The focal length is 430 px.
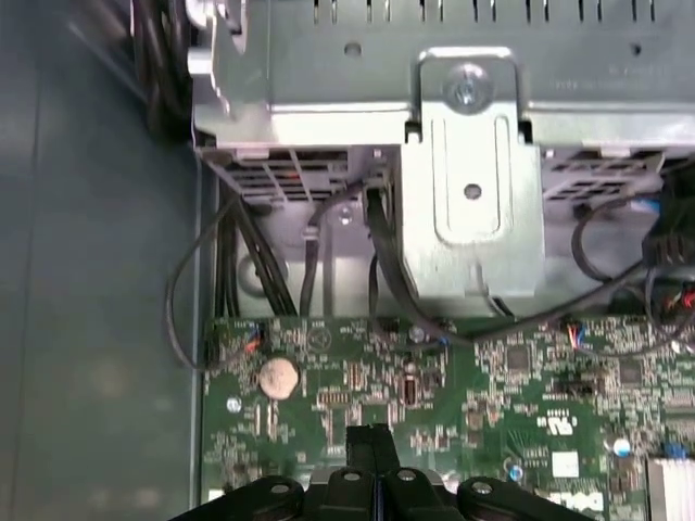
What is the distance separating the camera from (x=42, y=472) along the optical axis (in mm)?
112

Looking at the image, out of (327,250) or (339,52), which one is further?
(327,250)

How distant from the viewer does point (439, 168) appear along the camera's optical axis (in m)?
0.149

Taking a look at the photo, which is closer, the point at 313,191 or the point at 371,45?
the point at 371,45

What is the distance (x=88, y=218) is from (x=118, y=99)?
4.8 cm

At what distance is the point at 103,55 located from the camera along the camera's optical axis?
0.463 feet

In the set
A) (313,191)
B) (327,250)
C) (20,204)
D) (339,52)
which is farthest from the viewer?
(327,250)

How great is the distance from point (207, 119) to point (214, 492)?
0.178m

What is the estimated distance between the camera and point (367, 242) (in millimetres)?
242

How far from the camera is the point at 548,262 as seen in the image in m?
0.239

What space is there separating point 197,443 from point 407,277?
0.146 meters

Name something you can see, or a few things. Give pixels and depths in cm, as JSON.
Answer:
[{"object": "metal drive cage", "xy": [468, 163], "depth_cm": 14.8}, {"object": "coin battery", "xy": [278, 376], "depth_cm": 21.6}]

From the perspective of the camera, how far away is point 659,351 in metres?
0.221

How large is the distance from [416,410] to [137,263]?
14.9 centimetres

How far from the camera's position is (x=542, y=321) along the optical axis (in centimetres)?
21.5

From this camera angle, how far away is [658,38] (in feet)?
0.493

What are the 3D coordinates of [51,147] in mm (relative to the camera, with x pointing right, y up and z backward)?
(-81, 33, -118)

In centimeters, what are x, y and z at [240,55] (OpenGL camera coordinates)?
(-2.8, 5.5, -11.3)
